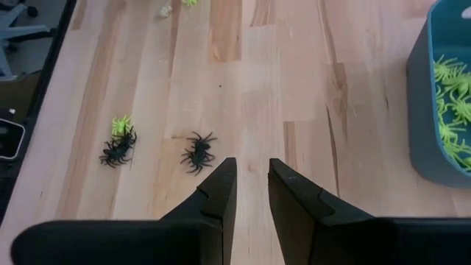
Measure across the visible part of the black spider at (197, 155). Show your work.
Real span ≈ 4.2 cm
Opposite edges: (196, 174), (199, 135)
Span in pixels = √((199 - 196)² + (174 - 135)²) = 39 px
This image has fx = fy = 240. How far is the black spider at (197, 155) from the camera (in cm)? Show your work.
Depth = focal length × real span / span in pixels = 240 × 4.2 / 39 = 25.8 cm
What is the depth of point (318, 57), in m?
0.260
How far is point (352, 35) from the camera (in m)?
0.262
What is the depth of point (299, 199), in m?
0.069
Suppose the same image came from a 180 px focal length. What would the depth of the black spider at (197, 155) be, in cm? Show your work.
Depth = focal length × real span / span in pixels = 180 × 4.2 / 39 = 19.4 cm
